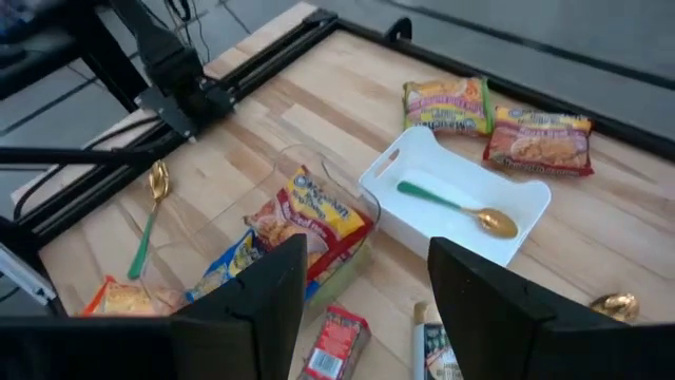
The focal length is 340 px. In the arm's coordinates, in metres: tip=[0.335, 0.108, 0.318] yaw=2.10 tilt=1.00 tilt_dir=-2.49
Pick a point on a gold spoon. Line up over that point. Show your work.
Gold spoon: at (617, 305)
Spot straight below the gripper: below the image
Error right in the image ≈ 0.233 m
Error up in the image ≈ 0.067 m
Image right, in the arm's axes = (cos(yaw), sin(yaw)) = (cos(2.10), sin(2.10)) = (-0.505, 0.863)
Image up, in the arm's axes = (-sin(yaw), cos(yaw)) = (-0.863, -0.505)
Move = error right × image right + error up × image up = 0.233 × (-0.505, 0.863) + 0.067 × (-0.863, -0.505) = (-0.175, 0.167) m
Goal = tip + move = (0.335, 0.108) + (-0.175, 0.167) = (0.160, 0.275) m
Distance to move = √((-0.175)² + 0.167²) = 0.242 m
Lined up already (within 0.02 m)? 0.242 ≥ 0.02, so no
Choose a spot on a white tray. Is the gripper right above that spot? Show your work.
White tray: at (448, 170)
Spot straight below the gripper: below the image
Error right in the image ≈ 0.089 m
Error up in the image ≈ 0.259 m
Image right, in the arm's axes = (cos(yaw), sin(yaw)) = (cos(2.10), sin(2.10)) = (-0.505, 0.863)
Image up, in the arm's axes = (-sin(yaw), cos(yaw)) = (-0.863, -0.505)
Move = error right × image right + error up × image up = 0.089 × (-0.505, 0.863) + 0.259 × (-0.863, -0.505) = (-0.268, -0.054) m
Goal = tip + move = (0.335, 0.108) + (-0.268, -0.054) = (0.067, 0.054) m
Distance to move = √((-0.268)² + (-0.054)²) = 0.273 m
Lined up (within 0.02 m)? 0.273 ≥ 0.02, so no
